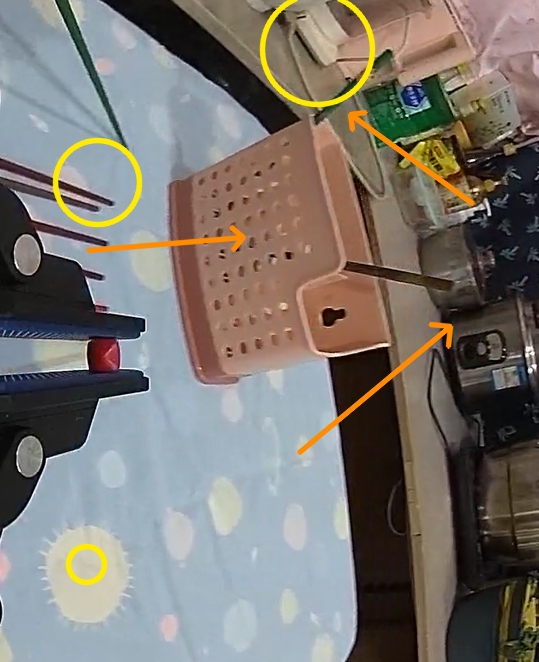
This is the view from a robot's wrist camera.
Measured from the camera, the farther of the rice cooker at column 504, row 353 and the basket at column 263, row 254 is the rice cooker.
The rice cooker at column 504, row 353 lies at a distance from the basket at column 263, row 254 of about 783 mm.
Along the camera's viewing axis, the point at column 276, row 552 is 438 mm out.
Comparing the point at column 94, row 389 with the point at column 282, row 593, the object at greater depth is the point at column 282, row 593.
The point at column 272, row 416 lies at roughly 495 mm from the camera.
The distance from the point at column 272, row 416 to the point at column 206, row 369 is 112 mm.
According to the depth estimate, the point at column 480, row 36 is 938 mm from the camera.
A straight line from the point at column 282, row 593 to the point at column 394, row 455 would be 470 mm long.
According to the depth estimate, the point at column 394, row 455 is 851 mm from the camera.
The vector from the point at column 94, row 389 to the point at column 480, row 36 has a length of 1189 mm.
